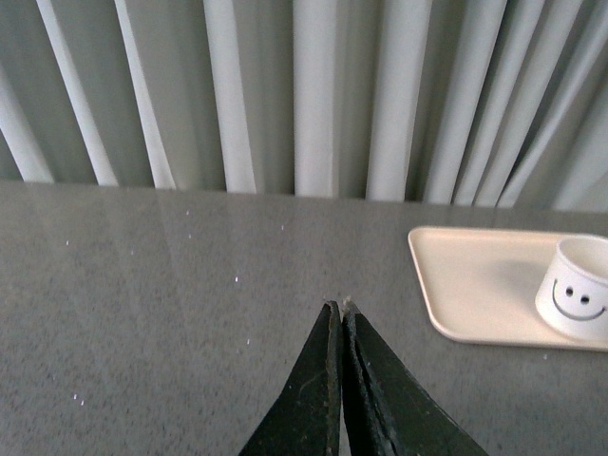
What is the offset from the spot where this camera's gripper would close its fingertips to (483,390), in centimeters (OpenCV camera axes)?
(15.9, 12.5, 24.9)

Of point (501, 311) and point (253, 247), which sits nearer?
point (501, 311)

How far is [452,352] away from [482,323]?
64mm

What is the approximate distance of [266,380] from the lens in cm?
35.6

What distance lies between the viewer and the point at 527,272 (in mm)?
505

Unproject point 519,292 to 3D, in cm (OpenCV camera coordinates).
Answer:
(27.1, 7.3, 47.1)

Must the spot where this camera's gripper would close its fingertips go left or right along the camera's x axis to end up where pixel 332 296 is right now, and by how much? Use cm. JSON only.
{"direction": "right", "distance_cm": 2.6}

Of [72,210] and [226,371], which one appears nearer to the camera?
[226,371]

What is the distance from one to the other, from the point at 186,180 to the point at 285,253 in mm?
285

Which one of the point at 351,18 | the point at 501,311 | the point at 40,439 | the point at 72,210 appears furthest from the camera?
the point at 72,210

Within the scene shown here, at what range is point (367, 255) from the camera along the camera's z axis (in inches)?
21.12

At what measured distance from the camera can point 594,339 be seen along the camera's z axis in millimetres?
395

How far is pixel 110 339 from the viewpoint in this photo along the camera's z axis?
1.307 ft

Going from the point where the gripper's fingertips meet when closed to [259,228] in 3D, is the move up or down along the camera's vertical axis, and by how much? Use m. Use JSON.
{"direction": "up", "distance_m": 0.029}

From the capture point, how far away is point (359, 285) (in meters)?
0.478

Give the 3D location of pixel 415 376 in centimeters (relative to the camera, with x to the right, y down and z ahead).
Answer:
(10.8, 13.7, 36.2)

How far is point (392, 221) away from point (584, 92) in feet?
1.103

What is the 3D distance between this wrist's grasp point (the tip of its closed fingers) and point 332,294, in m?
0.366

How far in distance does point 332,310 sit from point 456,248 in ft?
1.660

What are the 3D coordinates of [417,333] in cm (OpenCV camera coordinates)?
(12.4, 10.9, 40.9)

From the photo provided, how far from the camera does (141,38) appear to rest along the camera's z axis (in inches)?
21.17

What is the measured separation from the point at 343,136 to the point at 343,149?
0.079 ft

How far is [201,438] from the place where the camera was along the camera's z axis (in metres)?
0.308

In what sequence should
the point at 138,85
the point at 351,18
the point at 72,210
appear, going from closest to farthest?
the point at 351,18 → the point at 138,85 → the point at 72,210

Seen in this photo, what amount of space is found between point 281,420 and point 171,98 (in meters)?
0.639

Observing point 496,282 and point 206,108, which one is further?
point 206,108

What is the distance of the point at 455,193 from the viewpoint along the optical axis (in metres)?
0.676
